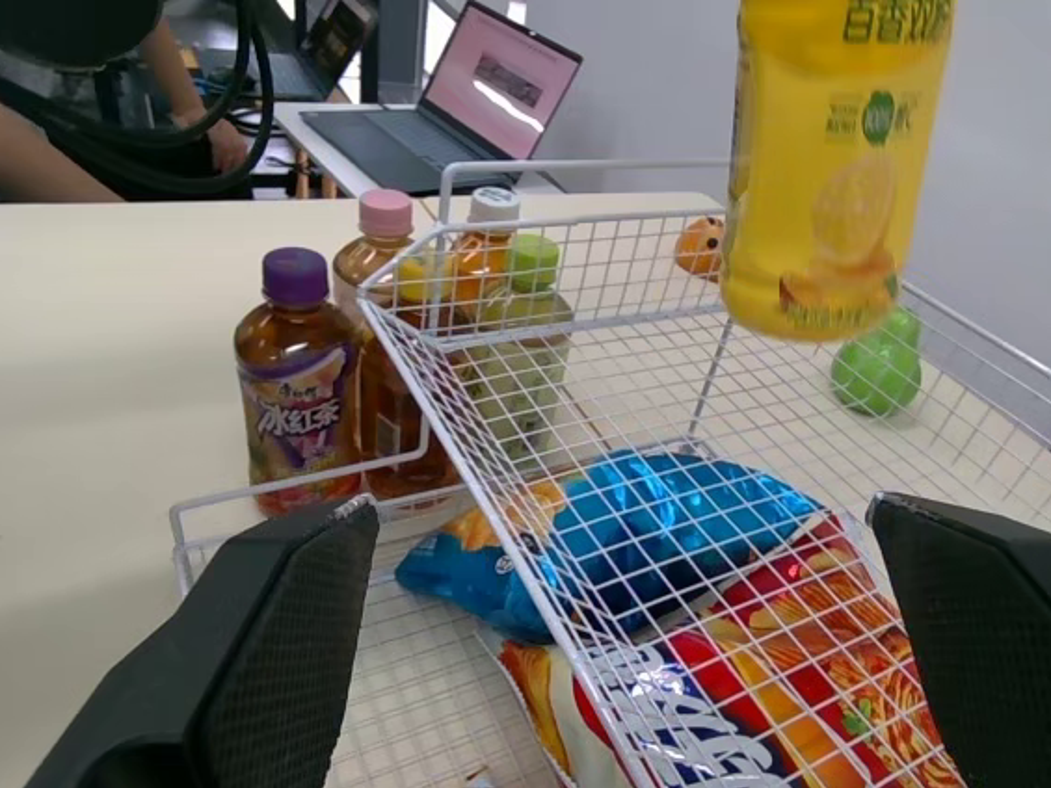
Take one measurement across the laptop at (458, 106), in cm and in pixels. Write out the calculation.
Real size ≈ 35.4 cm
Edge pixels: (364, 170), (554, 43)
Apparent size = sqrt((554 - 364)^2 + (170 - 43)^2) = 229 px
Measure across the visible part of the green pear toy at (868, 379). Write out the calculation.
Real size ≈ 7.6 cm
Edge pixels: (839, 401), (918, 345)
Apparent size = sqrt((918 - 839)^2 + (401 - 345)^2) = 97 px
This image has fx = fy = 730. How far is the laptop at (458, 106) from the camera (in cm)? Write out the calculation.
Distance from the camera = focal length * real size / apparent size = 730 * 35.4 / 229 = 112.8 cm
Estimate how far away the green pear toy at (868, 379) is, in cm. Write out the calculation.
Distance from the camera = focal length * real size / apparent size = 730 * 7.6 / 97 = 57.2 cm
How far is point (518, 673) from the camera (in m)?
0.30
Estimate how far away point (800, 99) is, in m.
0.17
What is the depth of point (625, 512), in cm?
31.9
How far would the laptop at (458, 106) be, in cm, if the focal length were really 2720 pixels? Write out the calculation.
Distance from the camera = focal length * real size / apparent size = 2720 * 35.4 / 229 = 420.5 cm
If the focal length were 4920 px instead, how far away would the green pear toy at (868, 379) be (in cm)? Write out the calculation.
Distance from the camera = focal length * real size / apparent size = 4920 * 7.6 / 97 = 385.5 cm
